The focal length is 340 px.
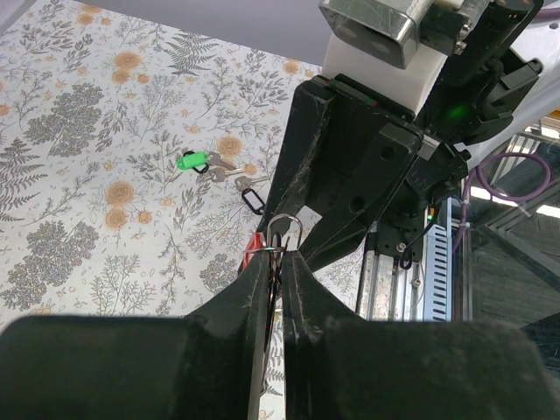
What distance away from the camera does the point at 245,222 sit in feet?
1.63

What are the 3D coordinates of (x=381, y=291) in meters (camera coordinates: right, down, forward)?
(0.139, 0.108, 0.476)

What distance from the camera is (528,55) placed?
0.27 meters

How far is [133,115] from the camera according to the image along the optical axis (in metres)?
0.56

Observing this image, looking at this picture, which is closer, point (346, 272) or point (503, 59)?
point (503, 59)

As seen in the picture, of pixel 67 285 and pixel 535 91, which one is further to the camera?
pixel 67 285

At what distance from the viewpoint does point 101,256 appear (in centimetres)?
44.9

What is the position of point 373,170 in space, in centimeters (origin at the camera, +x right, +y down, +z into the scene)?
(4.7, -2.3, 17.6)

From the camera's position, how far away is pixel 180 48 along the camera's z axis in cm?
64.4

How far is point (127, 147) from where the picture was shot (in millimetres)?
530

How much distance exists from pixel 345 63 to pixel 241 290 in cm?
14.0

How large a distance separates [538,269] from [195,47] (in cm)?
93.6

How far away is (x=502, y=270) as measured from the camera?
1031 mm

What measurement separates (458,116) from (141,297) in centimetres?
40.3

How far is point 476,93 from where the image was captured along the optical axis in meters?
0.25

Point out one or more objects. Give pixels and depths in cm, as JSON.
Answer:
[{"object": "table", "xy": [80, 201], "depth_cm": 48.0}, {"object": "black tag", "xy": [255, 199], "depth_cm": 51.4}, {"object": "green-tagged key", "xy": [191, 161], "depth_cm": 52.5}]

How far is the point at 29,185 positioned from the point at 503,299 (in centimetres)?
117.0

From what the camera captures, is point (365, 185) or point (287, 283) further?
point (365, 185)
